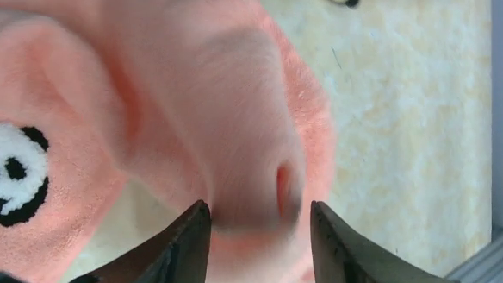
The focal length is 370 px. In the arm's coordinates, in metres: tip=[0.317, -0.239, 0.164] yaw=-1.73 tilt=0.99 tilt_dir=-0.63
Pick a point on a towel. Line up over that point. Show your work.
Towel: at (102, 75)
Where the gripper would land: (259, 210)
Offset right in the picture ≈ -0.033 m
Offset up in the picture ≈ 0.070 m
Picture right, in the arm's axes = (cos(yaw), sin(yaw)) = (cos(-1.73), sin(-1.73)) = (-0.159, -0.987)
Picture up, in the arm's axes = (-sin(yaw), cos(yaw)) = (0.987, -0.159)
Move = offset right × picture right + offset up × picture up = -0.033 × (-0.159, -0.987) + 0.070 × (0.987, -0.159) = (0.074, 0.021) m
Target = tip + move = (0.317, -0.239) + (0.074, 0.021) = (0.391, -0.218) m
Length of the move = √(0.074² + 0.021²) = 0.077 m
Already lined up (within 0.02 m)? 0.077 ≥ 0.02, so no
